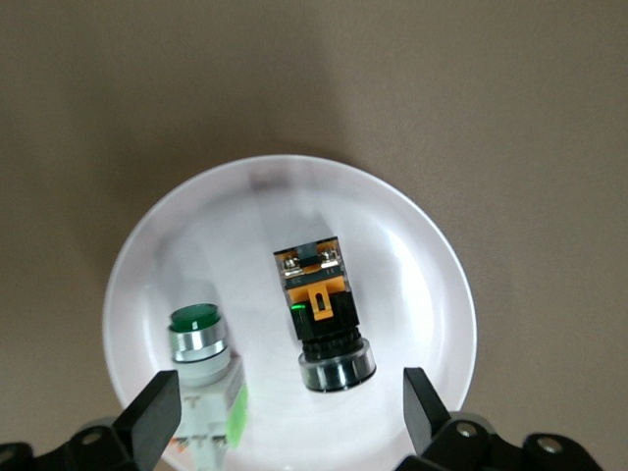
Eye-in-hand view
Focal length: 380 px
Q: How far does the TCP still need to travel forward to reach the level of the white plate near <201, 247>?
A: Approx. 3.2 centimeters
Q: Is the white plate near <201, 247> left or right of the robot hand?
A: Left
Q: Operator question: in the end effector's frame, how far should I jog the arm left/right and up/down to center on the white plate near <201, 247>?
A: 4.6 centimeters left and 5.1 centimeters up
